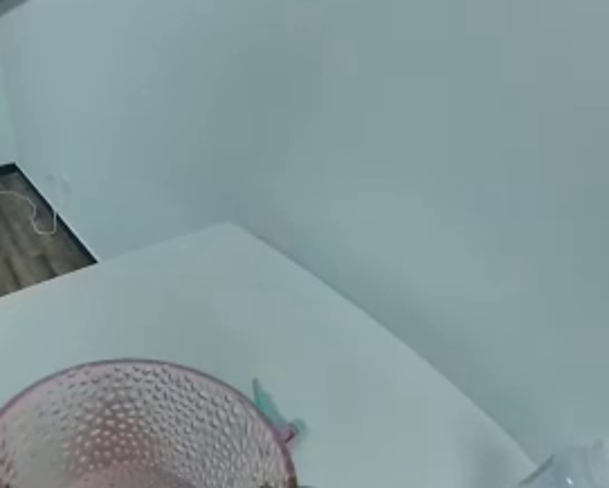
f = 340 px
### Please determine how far apart the spot at pixel (46, 210) and the spot at pixel (329, 82) are. Answer in cm. A rough figure will do. Tell me briefly.
Close to 221 cm.

### Work out how far the spot at pixel (329, 82) is from the camera's viewpoint. Answer in cm. A rough figure will do. Tell me briefly.
The depth is 55 cm.

### Is the spot at pixel (176, 203) more than 40 cm from where the picture was taken?
Yes

### how far behind the spot at pixel (320, 394), depth-wise, is the spot at pixel (237, 57)? Answer in cm. A rough figure will do. Tell me briefly.
The spot at pixel (237, 57) is 24 cm farther back.

### I need to know which of the spot at pixel (34, 277) and the spot at pixel (46, 210) is farther from the camera. Tell me briefly.
The spot at pixel (46, 210) is farther.

### how far is the spot at pixel (237, 57) from the spot at pixel (176, 203) in real life
Answer in cm. A rough figure will do. Tell me briefly.
Straight line: 41 cm.

